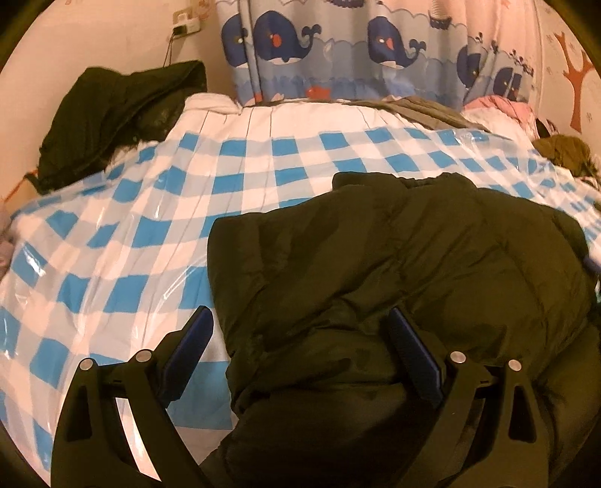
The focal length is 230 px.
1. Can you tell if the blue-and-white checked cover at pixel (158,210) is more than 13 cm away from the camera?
yes
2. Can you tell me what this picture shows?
A black gripper is in front of a dark, puffy garment on a bed with a blue-and-white checked cover, with a whale-print curtain behind it.
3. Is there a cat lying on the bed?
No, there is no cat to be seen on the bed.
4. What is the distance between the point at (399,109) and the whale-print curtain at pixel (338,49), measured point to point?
Close to 35.6 cm.
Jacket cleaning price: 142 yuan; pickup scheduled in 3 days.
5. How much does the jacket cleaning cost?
The jacket cleaning costs 142 yuan.
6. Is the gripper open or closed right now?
The gripper is open, with its two fingers spread well apart.
